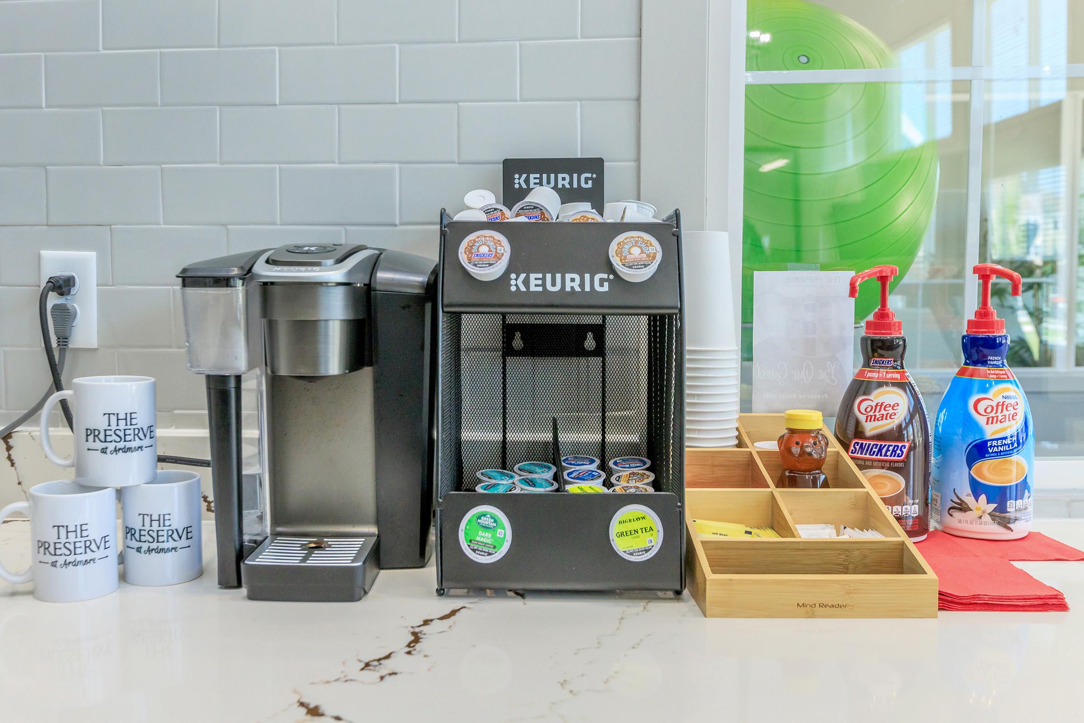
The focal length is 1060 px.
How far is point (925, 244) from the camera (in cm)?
127.0
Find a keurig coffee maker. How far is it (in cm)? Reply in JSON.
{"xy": [315, 413], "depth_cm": 103.2}
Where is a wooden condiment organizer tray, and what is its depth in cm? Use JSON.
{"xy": [791, 555], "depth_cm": 93.7}
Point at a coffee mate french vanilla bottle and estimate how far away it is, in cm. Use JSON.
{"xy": [983, 435], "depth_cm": 107.2}
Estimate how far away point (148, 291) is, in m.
1.24
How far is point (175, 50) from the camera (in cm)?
122.2
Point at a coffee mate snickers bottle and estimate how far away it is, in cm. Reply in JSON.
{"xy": [888, 417], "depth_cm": 107.2}
